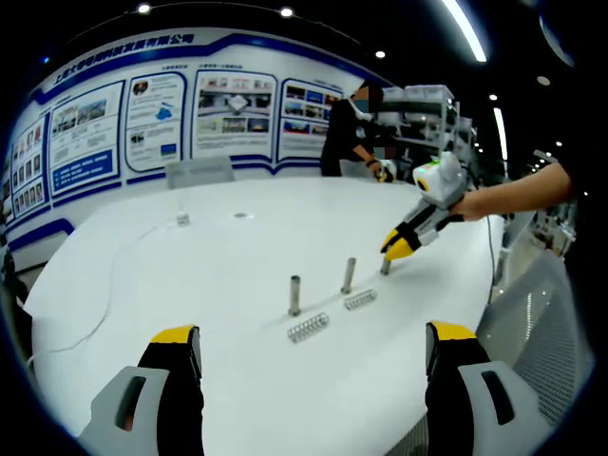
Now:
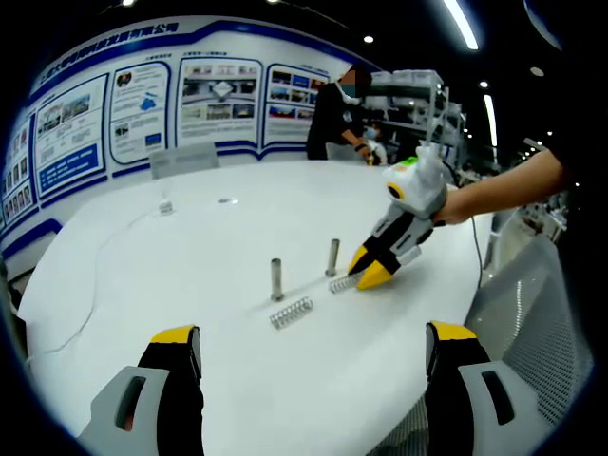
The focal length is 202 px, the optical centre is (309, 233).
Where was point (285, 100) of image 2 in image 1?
[299, 115]
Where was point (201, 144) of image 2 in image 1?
[216, 157]
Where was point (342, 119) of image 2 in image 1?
[355, 135]
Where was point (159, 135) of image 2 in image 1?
[174, 145]
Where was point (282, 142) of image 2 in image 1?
[296, 157]
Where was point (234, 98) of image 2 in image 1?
[249, 112]
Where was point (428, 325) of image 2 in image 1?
on the gripper
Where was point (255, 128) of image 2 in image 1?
[269, 143]
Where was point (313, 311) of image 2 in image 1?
[328, 326]
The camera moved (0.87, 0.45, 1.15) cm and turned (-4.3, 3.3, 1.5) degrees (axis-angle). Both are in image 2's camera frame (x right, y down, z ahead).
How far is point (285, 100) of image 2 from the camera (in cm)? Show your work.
In image 1: (299, 115)
Lens distortion: too large to triangulate
Estimated depth: about 206.8 cm
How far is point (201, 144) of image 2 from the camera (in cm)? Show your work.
In image 1: (216, 157)
Lens distortion: too large to triangulate
Estimated depth: about 97.4 cm
